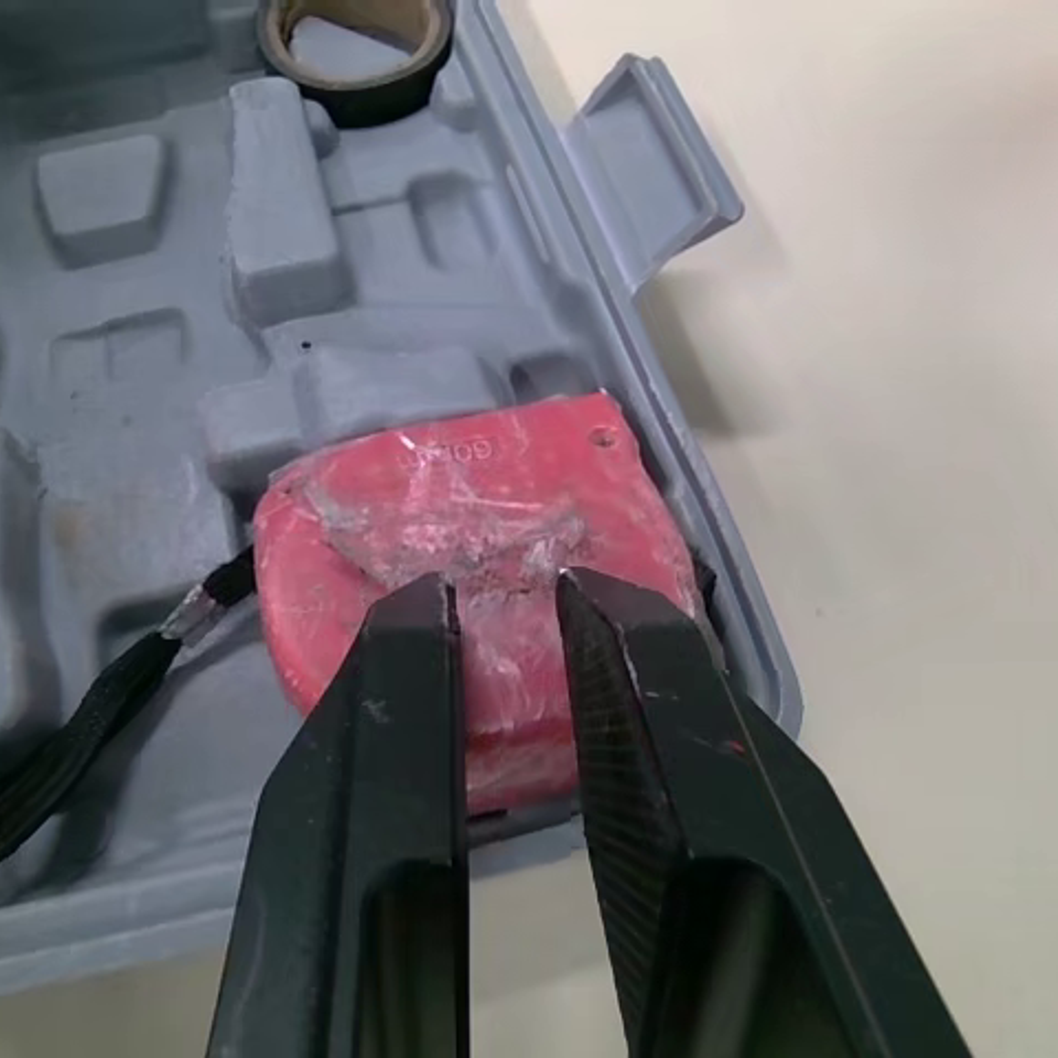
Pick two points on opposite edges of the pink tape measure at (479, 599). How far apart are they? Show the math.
True size ≈ 5.4 cm
Edges: (438, 422), (527, 804)
Size in pixels = √((527 - 438)² + (804 - 422)²) = 392 px
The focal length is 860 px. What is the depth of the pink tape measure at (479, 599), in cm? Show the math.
Depth = focal length · true size / size in pixels = 860 · 5.4 / 392 = 11.8 cm
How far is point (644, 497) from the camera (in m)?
0.12
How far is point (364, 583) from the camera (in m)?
0.11
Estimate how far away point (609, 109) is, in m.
0.15
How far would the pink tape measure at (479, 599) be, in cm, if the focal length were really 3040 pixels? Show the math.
Depth = focal length · true size / size in pixels = 3040 · 5.4 / 392 = 41.9 cm
